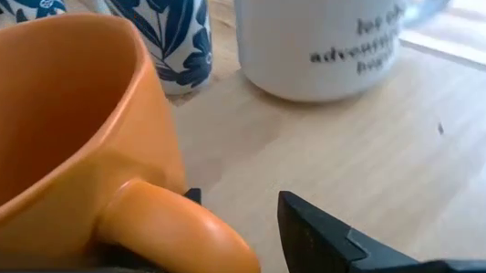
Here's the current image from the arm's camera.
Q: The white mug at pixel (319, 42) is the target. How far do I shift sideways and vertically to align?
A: 44 millimetres to the right and 56 millimetres up.
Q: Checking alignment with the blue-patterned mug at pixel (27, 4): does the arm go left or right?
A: Left.
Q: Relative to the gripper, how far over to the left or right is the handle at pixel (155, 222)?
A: 22 millimetres to the left.
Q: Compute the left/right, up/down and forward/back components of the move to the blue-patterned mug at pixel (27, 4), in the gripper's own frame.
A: 255 millimetres to the left, 105 millimetres up and 336 millimetres forward.
